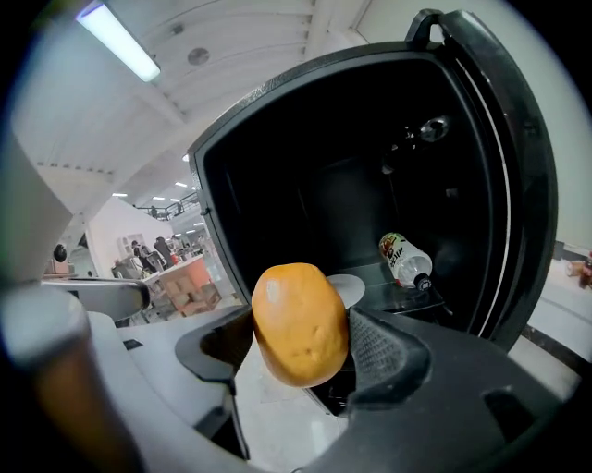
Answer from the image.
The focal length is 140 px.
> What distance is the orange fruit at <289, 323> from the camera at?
Approximately 8.4 centimetres.
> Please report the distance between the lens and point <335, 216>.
About 42.3 centimetres.
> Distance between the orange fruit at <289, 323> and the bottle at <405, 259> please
Close to 26.2 centimetres.
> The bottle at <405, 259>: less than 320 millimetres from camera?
yes
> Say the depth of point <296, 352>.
Around 7.8 centimetres.
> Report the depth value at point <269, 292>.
9.4 centimetres or so.
